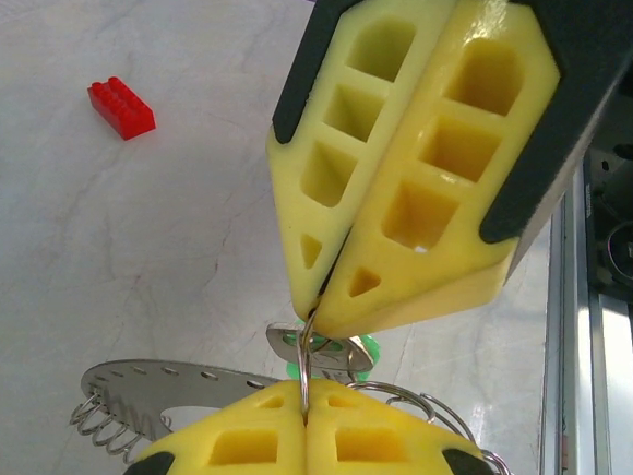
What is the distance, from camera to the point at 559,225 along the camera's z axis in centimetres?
38.0

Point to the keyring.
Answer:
[167,386]

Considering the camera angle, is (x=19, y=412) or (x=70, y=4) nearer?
(x=19, y=412)

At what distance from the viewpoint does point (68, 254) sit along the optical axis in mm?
297

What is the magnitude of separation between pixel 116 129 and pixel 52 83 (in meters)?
0.10

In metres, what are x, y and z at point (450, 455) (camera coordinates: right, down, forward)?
(0.019, 0.032, 0.062)

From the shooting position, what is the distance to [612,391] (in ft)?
0.94

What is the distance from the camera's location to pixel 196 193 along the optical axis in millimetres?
348

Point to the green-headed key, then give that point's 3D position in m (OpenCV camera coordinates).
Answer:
(333, 351), at (0.004, 0.030, 0.112)

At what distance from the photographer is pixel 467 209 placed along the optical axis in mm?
67

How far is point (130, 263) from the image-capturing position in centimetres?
29.9

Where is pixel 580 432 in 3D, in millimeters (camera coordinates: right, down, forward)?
(163, 121, 267)

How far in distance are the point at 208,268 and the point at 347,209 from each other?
0.804 ft

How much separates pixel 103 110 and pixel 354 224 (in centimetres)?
38.0

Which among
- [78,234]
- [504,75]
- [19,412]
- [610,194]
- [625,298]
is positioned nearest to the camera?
[504,75]

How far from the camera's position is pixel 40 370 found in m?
0.25

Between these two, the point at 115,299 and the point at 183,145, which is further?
the point at 183,145

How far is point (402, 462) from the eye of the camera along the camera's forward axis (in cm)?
6.3

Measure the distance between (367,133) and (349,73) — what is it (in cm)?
1.2
